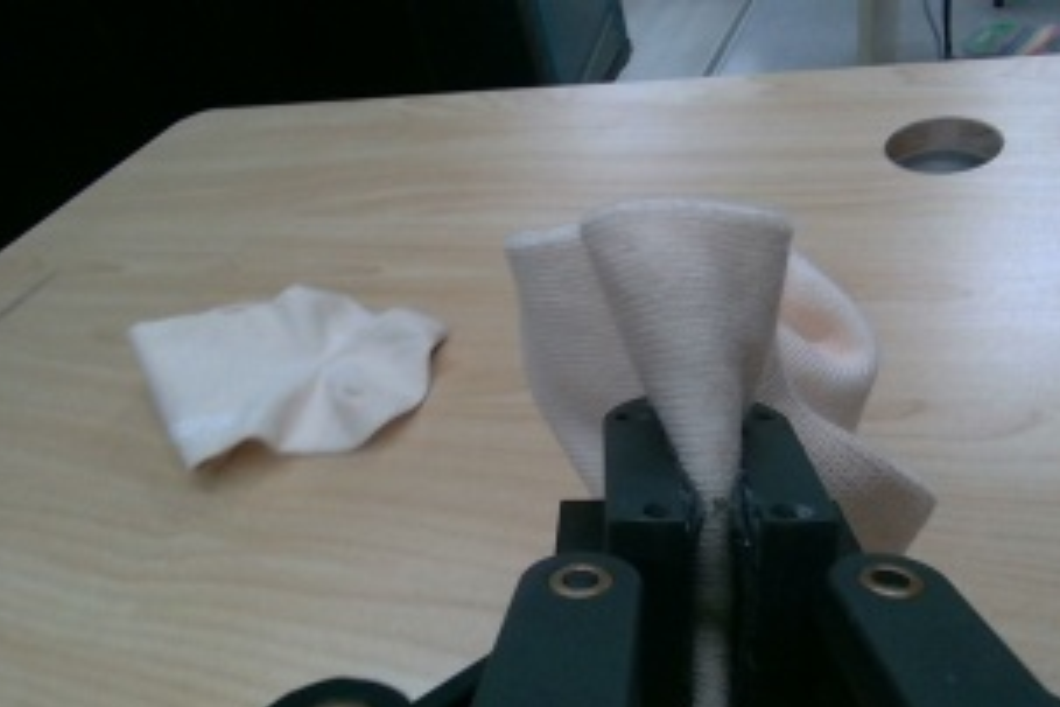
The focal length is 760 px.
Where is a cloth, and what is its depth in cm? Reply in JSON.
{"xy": [288, 372], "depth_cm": 30.3}
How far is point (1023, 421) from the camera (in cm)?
22.8
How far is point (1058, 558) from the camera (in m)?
0.197
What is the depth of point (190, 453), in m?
0.279
